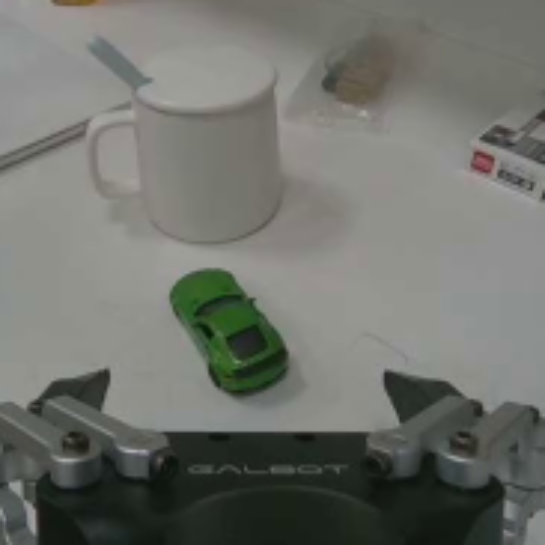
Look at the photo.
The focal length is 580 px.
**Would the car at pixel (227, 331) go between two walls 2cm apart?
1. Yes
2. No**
2

